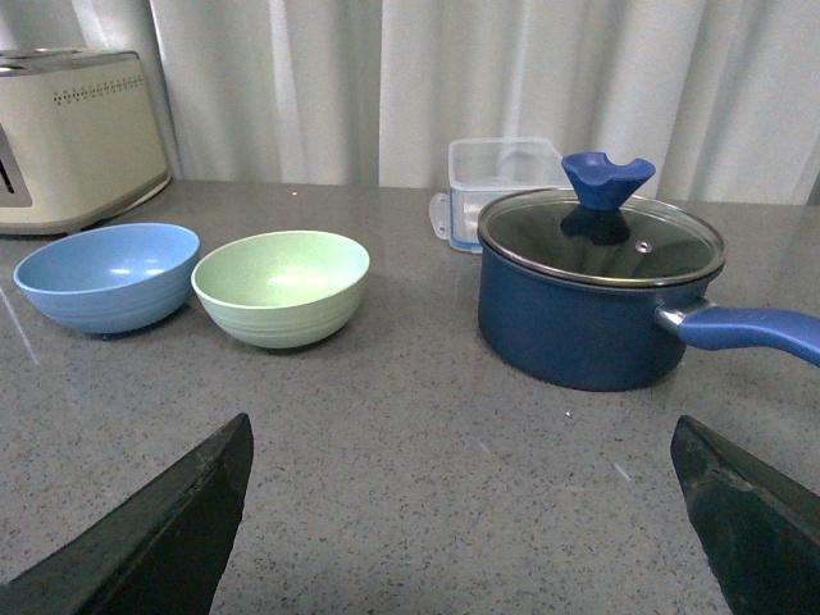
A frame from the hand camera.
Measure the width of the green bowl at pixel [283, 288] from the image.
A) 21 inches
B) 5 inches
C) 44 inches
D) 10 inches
B) 5 inches
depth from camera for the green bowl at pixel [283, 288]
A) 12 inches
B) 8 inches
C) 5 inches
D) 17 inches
D) 17 inches
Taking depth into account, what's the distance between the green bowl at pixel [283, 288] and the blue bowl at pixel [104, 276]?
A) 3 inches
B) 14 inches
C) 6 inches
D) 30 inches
C) 6 inches
